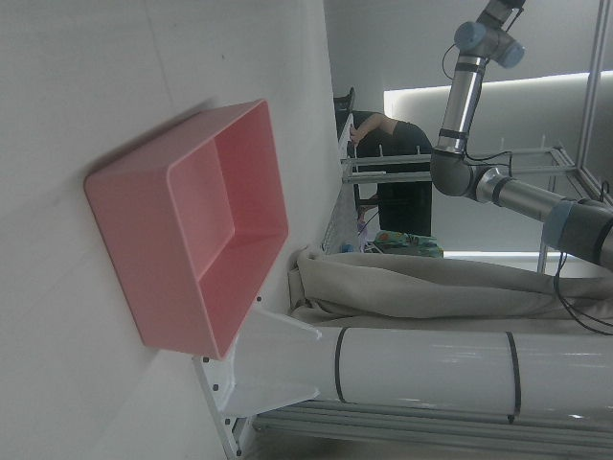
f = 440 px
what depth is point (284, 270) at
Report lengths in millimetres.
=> about 1091 millimetres
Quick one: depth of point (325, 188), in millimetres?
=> about 1562 millimetres
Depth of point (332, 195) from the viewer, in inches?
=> about 66.8 inches
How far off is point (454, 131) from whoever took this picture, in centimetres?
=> about 128.2 centimetres
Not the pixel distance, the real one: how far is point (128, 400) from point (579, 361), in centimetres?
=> about 60.1 centimetres
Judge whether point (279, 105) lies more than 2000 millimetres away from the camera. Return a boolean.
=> false
